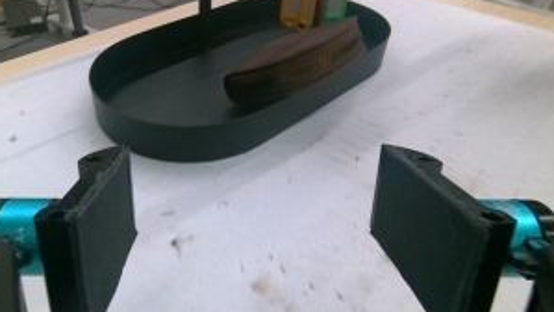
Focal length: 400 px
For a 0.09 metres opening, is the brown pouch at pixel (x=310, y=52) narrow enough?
yes
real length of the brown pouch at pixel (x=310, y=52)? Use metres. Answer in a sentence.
Taking its longest dimension, the brown pouch at pixel (x=310, y=52) measures about 0.111 metres.
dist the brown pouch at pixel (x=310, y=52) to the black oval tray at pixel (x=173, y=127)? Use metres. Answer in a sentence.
The brown pouch at pixel (x=310, y=52) and the black oval tray at pixel (x=173, y=127) are 0.115 metres apart.
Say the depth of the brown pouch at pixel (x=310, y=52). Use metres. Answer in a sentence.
Looking through the camera, the brown pouch at pixel (x=310, y=52) is about 0.286 metres away.
